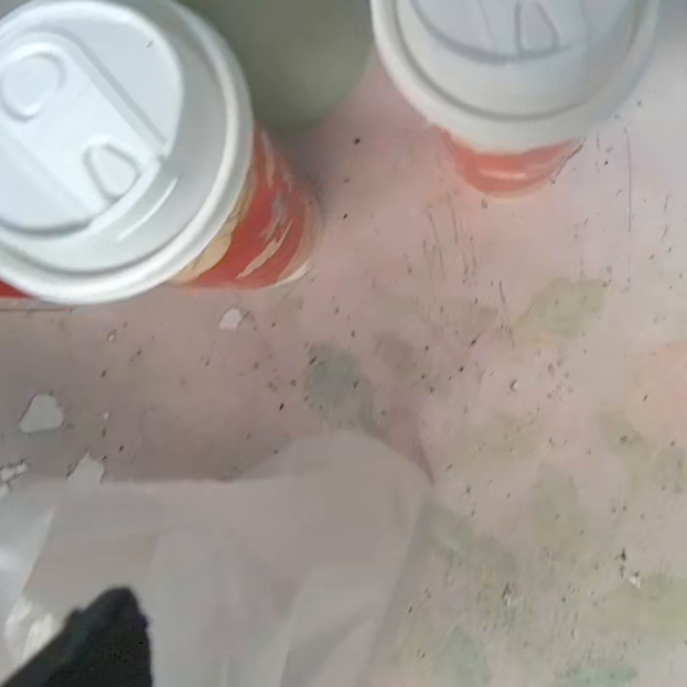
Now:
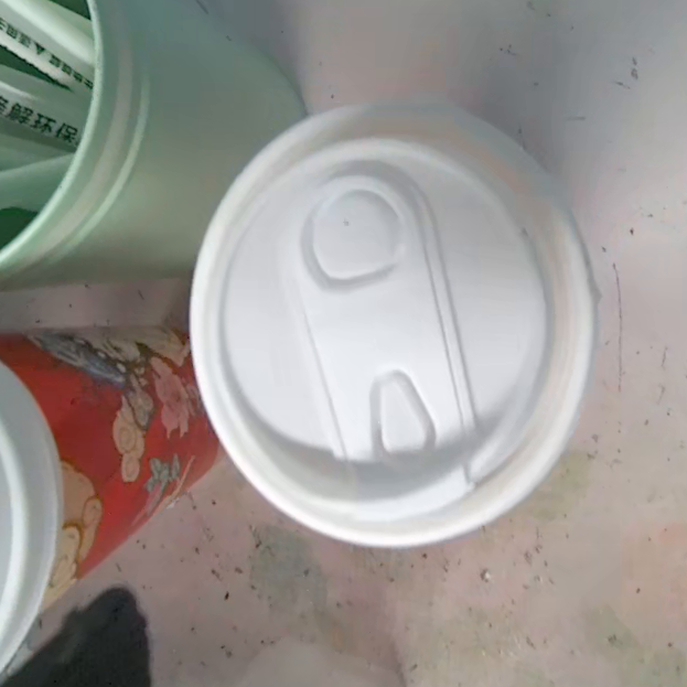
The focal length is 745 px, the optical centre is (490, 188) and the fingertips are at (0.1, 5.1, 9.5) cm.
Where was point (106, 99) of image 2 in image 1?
out of view
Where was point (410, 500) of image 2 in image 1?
[541, 78]
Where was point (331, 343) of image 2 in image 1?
out of view
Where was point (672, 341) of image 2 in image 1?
[673, 190]
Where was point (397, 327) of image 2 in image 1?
out of view
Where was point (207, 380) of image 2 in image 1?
[390, 10]
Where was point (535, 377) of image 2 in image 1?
[632, 17]
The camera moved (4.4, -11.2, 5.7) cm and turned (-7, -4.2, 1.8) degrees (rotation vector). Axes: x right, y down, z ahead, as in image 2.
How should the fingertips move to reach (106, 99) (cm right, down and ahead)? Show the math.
In image 1: out of view, so can't triangulate
Depth ≈ 19.0 cm
Right of the camera ≈ -9.8 cm
Down from the camera ≈ -2.1 cm
Offset = (right, down, depth) − fingertips = (-9.8, -2.1, 19.0) − (0.1, 5.1, 9.5) = (-9.9, -7.2, 9.5) cm
Between the fingers? no
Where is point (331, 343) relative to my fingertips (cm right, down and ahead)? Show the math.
In image 1: out of view, so can't triangulate
Depth ≈ 15.2 cm
Right of the camera ≈ -3.3 cm
Down from the camera ≈ 3.0 cm
Offset = (right, down, depth) − fingertips = (-3.3, 3.0, 15.2) − (0.1, 5.1, 9.5) = (-3.4, -2.1, 5.7) cm
Between the fingers? no
